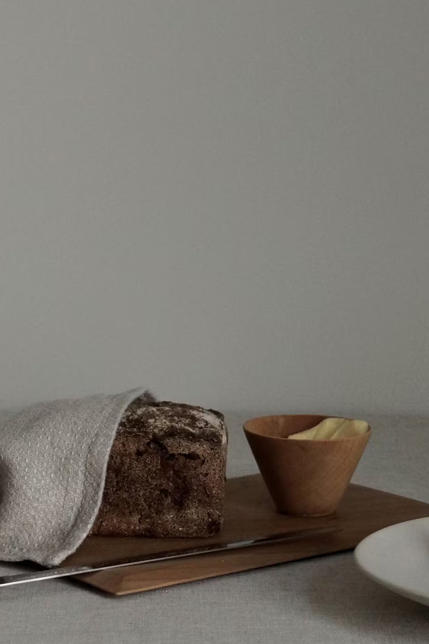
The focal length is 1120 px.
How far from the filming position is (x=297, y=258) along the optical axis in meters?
1.65

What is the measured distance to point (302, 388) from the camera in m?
1.68

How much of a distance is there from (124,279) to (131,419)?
738 millimetres

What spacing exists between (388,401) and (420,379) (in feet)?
0.19

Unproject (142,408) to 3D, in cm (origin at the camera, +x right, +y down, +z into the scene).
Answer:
(-6, 7, 95)

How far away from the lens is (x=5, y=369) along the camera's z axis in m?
1.66

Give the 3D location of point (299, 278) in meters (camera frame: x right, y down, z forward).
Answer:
(0.13, -0.06, 1.66)

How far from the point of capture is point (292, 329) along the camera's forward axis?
5.47 ft

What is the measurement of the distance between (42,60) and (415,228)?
1.94 ft

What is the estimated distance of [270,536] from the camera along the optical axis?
0.88m

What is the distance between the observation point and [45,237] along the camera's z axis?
163 cm

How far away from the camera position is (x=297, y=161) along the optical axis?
1633 millimetres

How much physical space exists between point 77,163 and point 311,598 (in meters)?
0.99

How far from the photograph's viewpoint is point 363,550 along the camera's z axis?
29.6 inches

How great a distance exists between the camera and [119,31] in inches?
63.1

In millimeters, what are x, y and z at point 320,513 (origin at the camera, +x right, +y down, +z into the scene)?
(89, 161, 947)

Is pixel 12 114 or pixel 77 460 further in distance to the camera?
pixel 12 114

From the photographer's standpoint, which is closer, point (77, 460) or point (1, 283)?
point (77, 460)

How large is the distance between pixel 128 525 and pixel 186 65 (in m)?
0.89

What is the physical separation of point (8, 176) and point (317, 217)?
1.48 feet

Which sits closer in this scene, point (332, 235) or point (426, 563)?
point (426, 563)
